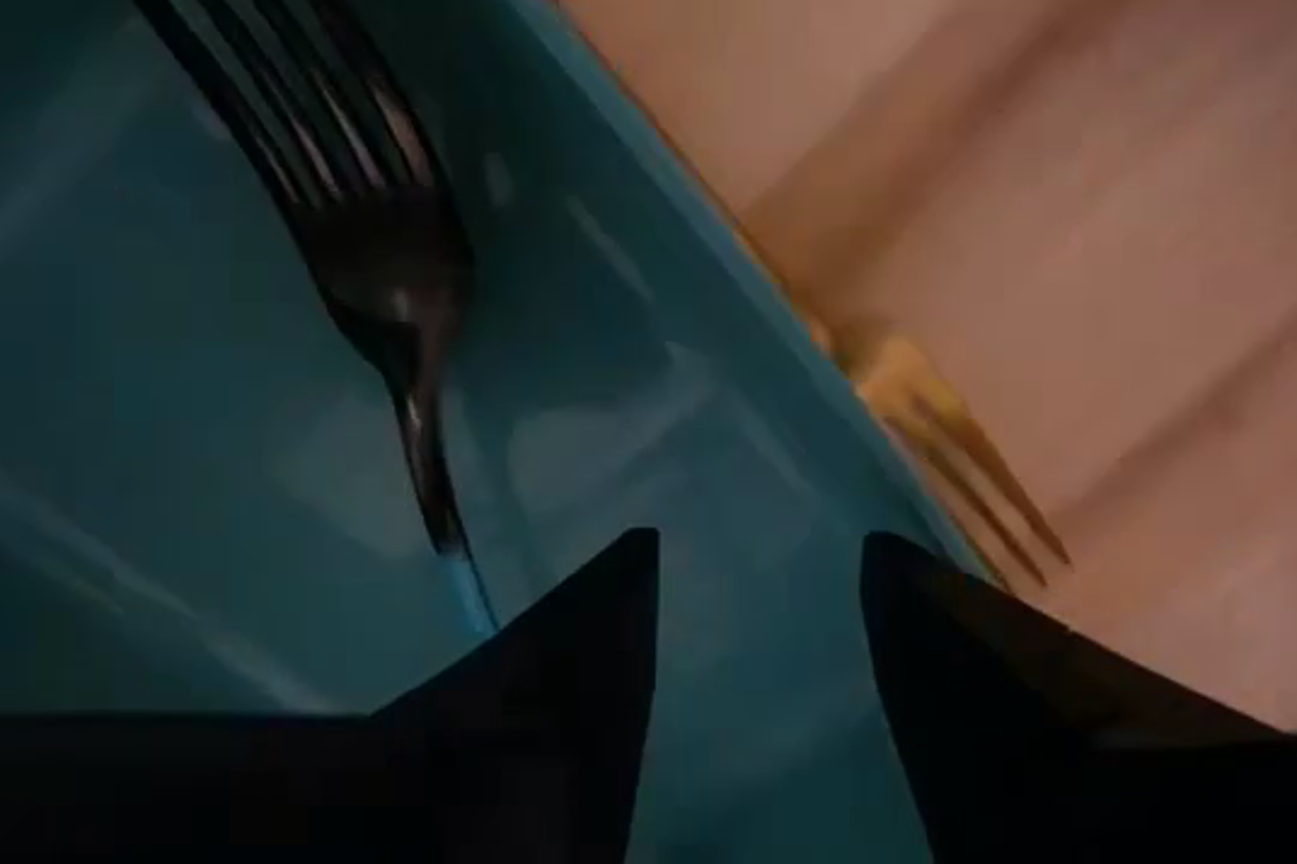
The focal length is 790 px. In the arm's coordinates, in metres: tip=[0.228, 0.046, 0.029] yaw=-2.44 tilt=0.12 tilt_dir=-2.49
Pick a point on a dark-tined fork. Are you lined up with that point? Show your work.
Dark-tined fork: at (381, 248)
Spot straight below the gripper: (722, 452)
Gap right in the picture ~ -0.052 m
Gap up in the picture ~ 0.042 m
Picture right, in the arm's axes = (cos(yaw), sin(yaw)) = (cos(-2.44), sin(-2.44)) = (-0.764, -0.645)
Picture up, in the arm's axes = (-sin(yaw), cos(yaw)) = (0.645, -0.764)
Move = gap right * picture right + gap up * picture up = -0.052 * (-0.764, -0.645) + 0.042 * (0.645, -0.764) = (0.067, 0.001) m
Goal = tip + move = (0.228, 0.046) + (0.067, 0.001) = (0.295, 0.047) m
Length of the move = sqrt(0.067**2 + 0.001**2) = 0.067 m
Lined up (within 0.02 m)? 0.067 >= 0.02, so no
